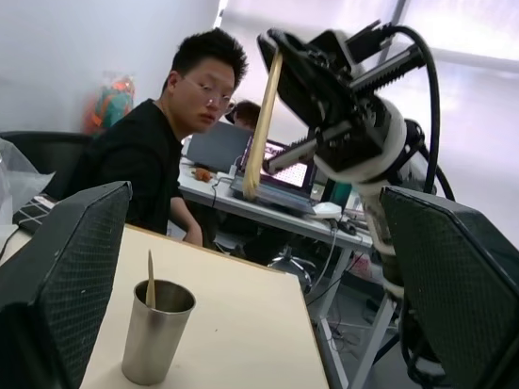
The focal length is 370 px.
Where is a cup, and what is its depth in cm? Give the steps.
Position in the image: (156, 328)
Edges: (129, 328), (179, 337)
Apparent span = √((179 − 129)² + (337 − 328)²) = 51 px
True span ≈ 4.9 cm
Depth = focal length × true span ÷ apparent span = 370 × 4.9 ÷ 51 = 35.5 cm
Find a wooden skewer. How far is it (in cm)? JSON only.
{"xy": [256, 153], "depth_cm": 13.2}
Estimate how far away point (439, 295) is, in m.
0.076
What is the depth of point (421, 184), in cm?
27.1
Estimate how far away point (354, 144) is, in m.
0.237
